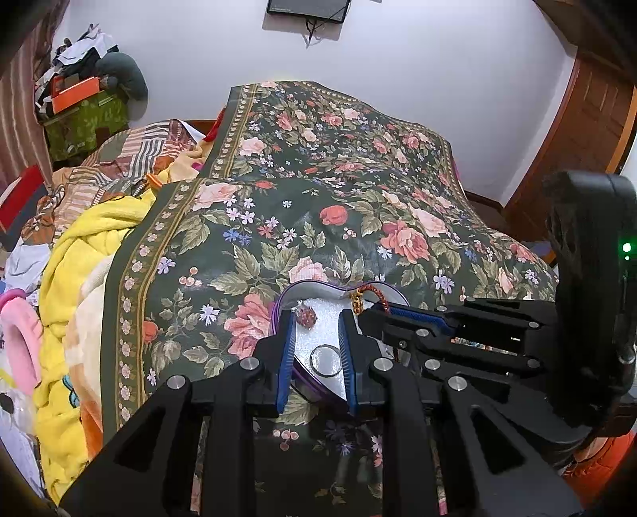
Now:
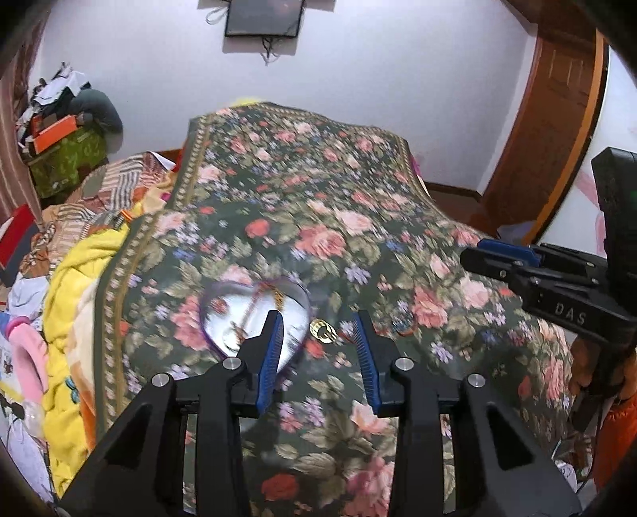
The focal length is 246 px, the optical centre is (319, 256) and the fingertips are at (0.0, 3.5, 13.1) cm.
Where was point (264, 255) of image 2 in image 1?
[343, 249]
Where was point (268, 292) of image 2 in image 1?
[352, 297]
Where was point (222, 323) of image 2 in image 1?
[307, 338]
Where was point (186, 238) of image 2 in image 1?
[238, 215]
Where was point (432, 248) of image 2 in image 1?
[500, 261]
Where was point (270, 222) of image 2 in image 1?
[347, 209]
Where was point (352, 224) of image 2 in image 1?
[427, 225]
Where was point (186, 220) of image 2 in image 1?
[237, 193]
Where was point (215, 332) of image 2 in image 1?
[300, 351]
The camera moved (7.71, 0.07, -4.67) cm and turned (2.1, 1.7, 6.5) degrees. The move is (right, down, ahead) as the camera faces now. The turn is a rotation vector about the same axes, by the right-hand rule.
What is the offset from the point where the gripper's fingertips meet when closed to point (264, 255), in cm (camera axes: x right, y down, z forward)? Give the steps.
Same point in image 1: (343, 249)
Lens distortion: small
With the camera's turn undone = (343, 249) rotated by (-2.1, -1.7, -6.5) degrees = (335, 256)
Parallax in x = 335 − 264 = 71 px
Pixels from centre = 335 − 319 = 16 px
Depth = (focal length × move right − pixels from centre × move ahead) / parallax = (246 × 7.71 − 16 × (-4.67)) / 71 = (1896.66 − (-74.72)) / 71 = 1971.38 / 71 = 27.8 cm
Right of the camera = (x − centre x) × depth / focal length = (264 − 319) × 27.8 / 246 = -6.2 cm
Down from the camera = (y − centre y) × depth / focal length = (255 − 256) × 27.8 / 246 = -0.1 cm
From the fingertips = (right, down, depth) − fingertips = (-6.2, -0.1, 27.8) − (0.0, 3.5, 13.1) = (-6.2, -3.6, 14.7) cm
Is that point where the fingertips would close? no
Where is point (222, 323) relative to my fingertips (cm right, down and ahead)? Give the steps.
Same point in image 1: (307, 338)
Lens distortion: too large to triangulate
Depth by eye ≈ 19.5 cm
Right of the camera ≈ -8.4 cm
Down from the camera ≈ 5.8 cm
From the fingertips = (right, down, depth) − fingertips = (-8.4, 5.8, 19.5) − (0.0, 3.5, 13.1) = (-8.4, 2.3, 6.4) cm
Is that point where the fingertips would close? no
